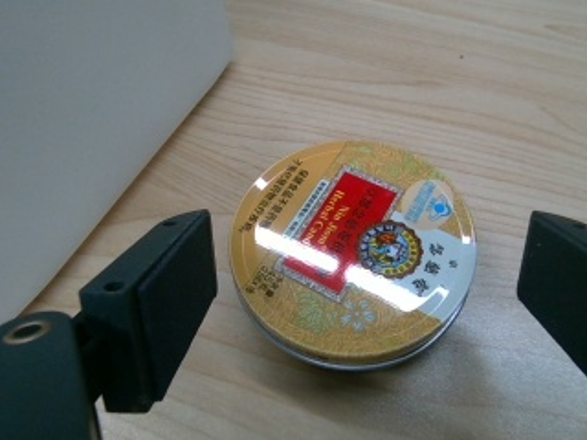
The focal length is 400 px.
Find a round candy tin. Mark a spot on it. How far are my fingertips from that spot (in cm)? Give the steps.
Where the fingertips would meet: pixel (366, 243), depth ≈ 11.2 cm
Round candy tin: pixel (353, 241), depth ≈ 11.1 cm
Ahead = object depth - fingertip depth = 11.1 - 11.2 = -0.1 cm
Right of the fingertips ≈ -0.4 cm
Down from the fingertips ≈ -0.1 cm
Straight-line distance = sqrt(ahead^2 + right^2 + down^2) = sqrt((-0.1)^2 + (-0.4)^2 + (-0.1)^2) = 0.4 cm
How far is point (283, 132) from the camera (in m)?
0.167
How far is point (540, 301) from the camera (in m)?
0.089
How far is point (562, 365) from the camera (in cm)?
11.5
